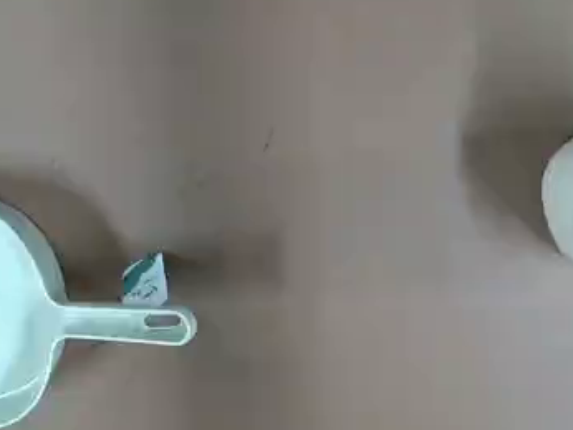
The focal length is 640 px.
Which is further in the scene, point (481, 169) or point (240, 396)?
point (240, 396)

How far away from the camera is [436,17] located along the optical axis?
1.807 feet

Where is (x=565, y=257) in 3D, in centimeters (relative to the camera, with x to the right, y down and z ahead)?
(25.7, 3.9, 58.1)

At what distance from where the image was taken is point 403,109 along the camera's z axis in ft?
1.853

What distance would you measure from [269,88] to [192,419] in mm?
323

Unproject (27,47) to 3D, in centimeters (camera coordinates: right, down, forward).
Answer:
(-22.5, -14.6, 56.5)

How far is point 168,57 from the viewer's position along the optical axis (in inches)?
22.17

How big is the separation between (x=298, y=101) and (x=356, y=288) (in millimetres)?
178

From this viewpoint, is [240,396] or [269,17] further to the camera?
[240,396]

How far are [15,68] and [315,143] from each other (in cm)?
27.0

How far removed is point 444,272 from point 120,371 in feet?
1.053

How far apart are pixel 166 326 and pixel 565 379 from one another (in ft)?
1.241

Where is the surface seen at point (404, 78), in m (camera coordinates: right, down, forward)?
(0.104, -0.119, 0.560)

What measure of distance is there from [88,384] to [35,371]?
0.050 m

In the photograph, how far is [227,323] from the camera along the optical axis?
23.71 inches

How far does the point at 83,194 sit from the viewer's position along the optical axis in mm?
586

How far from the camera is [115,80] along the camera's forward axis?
1.863 feet

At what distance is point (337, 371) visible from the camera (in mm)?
607

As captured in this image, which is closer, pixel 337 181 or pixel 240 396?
pixel 337 181

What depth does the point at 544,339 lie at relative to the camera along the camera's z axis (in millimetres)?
595

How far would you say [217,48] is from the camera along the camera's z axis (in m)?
0.561
